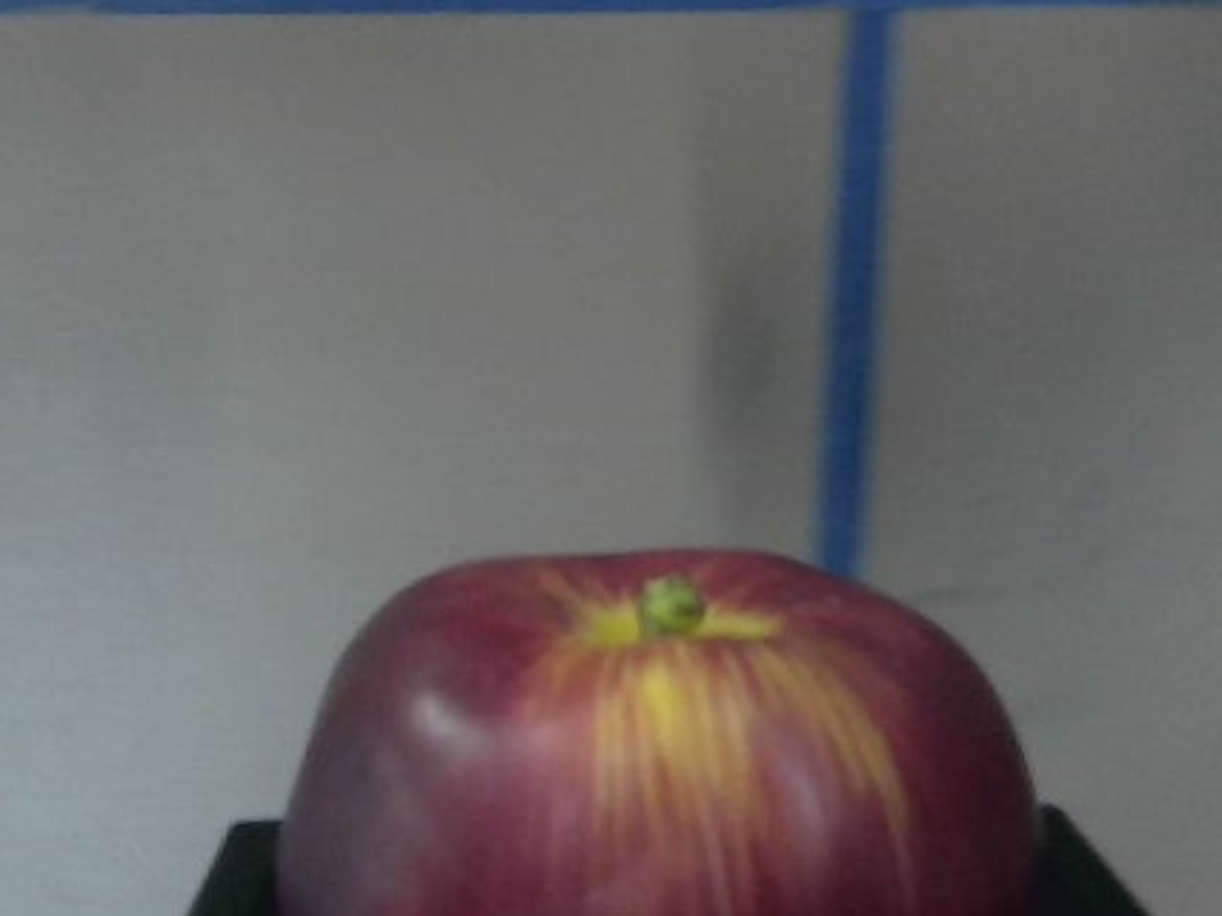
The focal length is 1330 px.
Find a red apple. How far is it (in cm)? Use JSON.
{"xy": [633, 808], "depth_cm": 12.4}
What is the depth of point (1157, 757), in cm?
27.3
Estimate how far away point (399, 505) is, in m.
0.268
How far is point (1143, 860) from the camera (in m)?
0.275
